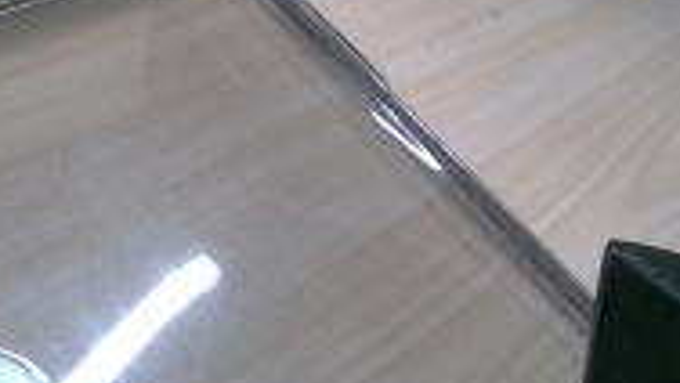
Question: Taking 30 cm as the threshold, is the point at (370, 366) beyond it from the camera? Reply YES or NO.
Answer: NO.

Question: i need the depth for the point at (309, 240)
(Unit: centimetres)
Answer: Somewhere near 19.4 cm.

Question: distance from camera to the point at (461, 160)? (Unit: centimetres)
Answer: Looks like 22.9 cm.

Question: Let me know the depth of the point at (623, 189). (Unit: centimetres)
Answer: Close to 26.1 cm.

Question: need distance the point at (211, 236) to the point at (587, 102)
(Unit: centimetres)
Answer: Approximately 15.4 cm.

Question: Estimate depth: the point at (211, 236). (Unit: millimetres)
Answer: The point at (211, 236) sits about 181 mm away.

